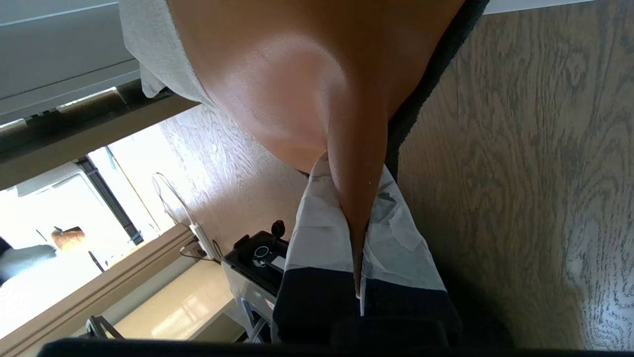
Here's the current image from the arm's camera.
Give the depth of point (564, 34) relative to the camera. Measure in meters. Maybe 0.292 meters.
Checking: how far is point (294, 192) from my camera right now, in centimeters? 81.1 centimeters from the camera.
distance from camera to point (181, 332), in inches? Somewhere near 48.8 inches.
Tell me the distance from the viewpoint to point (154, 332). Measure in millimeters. Roughly 1258 millimeters.
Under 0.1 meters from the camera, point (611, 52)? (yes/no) No.
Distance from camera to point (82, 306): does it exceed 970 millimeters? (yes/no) Yes.
